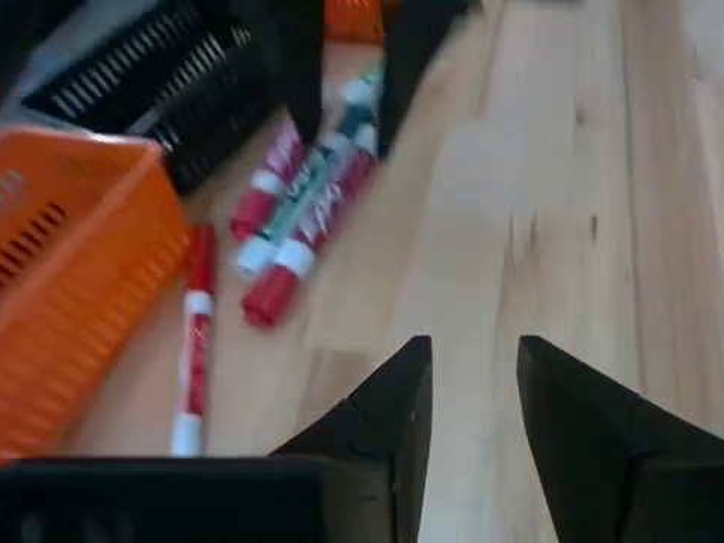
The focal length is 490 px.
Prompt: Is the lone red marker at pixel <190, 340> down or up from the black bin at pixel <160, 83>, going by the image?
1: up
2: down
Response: 2

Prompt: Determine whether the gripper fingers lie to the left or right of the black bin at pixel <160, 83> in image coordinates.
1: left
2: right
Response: 2

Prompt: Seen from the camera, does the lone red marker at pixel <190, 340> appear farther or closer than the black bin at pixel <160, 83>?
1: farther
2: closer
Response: 2

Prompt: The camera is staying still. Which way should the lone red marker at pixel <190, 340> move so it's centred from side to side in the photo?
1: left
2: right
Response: 2

